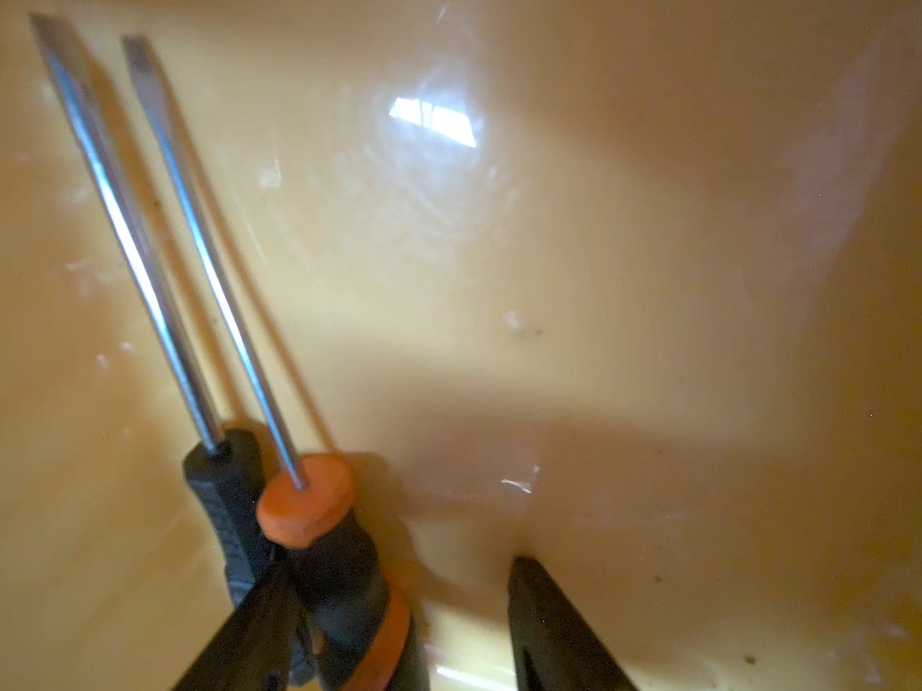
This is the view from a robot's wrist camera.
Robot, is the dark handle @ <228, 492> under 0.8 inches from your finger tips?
No.
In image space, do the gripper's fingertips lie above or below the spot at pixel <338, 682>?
Above.
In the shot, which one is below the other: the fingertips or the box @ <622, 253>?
The fingertips.
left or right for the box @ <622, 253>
Right.
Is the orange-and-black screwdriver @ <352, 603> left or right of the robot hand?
Left.
